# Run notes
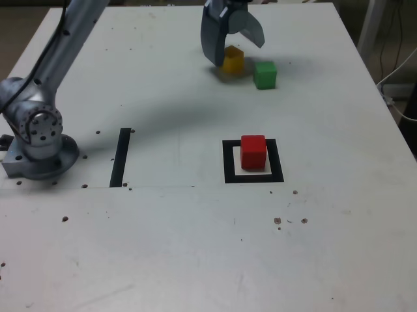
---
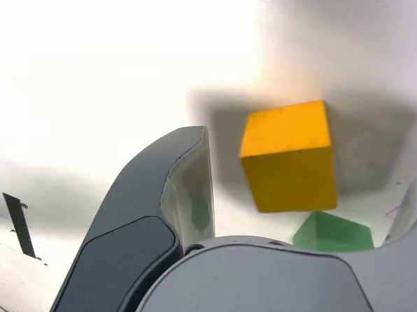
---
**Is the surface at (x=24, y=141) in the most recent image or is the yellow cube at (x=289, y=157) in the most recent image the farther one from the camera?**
the surface at (x=24, y=141) in the most recent image

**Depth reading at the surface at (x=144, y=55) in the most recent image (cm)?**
about 15.0 centimeters

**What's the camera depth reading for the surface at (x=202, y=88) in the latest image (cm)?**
about 15.5 centimeters

